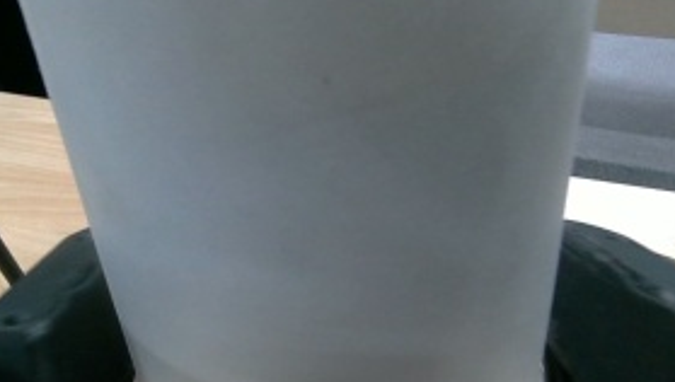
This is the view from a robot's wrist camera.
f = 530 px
point (x=649, y=192) depth value: 34cm
point (x=13, y=223) observed depth: 32cm
nearer item, point (x=6, y=286) vs point (x=1, y=30): point (x=6, y=286)
